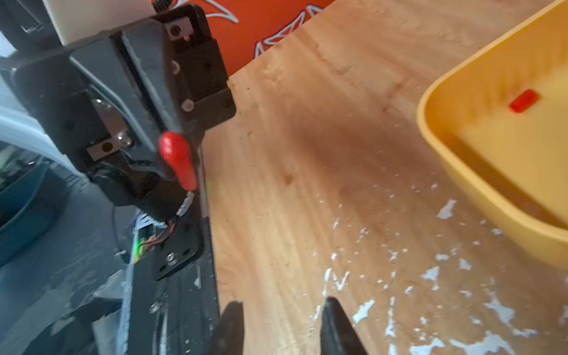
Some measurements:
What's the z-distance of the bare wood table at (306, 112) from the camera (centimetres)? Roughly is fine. Maybe 44 centimetres.
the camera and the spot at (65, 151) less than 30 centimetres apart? Yes.
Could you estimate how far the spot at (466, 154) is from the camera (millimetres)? It's roughly 282 millimetres from the lens.
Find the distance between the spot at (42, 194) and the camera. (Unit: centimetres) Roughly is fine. That's 62 centimetres.
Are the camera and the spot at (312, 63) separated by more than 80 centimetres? No.
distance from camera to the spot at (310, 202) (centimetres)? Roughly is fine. Roughly 35 centimetres.
